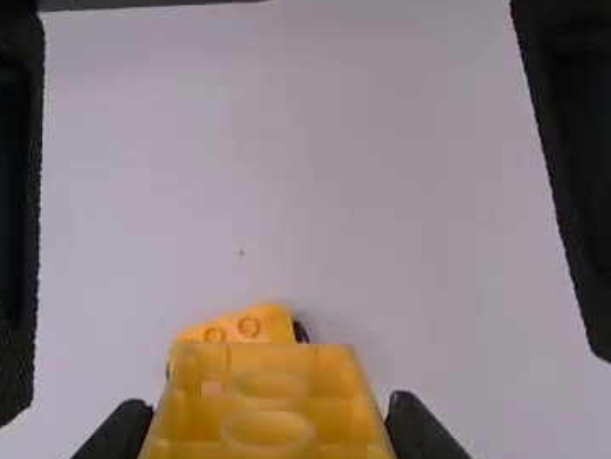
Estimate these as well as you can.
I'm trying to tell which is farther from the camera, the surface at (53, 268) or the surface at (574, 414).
the surface at (53, 268)
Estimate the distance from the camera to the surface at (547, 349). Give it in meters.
around 0.292 m
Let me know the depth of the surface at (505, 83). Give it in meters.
around 0.324 m
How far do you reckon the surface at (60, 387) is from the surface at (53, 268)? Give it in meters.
around 0.058 m
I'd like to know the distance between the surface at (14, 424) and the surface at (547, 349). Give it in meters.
around 0.244 m
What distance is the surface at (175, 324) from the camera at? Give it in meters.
around 0.313 m
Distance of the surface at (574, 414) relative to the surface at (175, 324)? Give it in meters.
around 0.177 m
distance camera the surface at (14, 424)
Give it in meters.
around 0.310 m
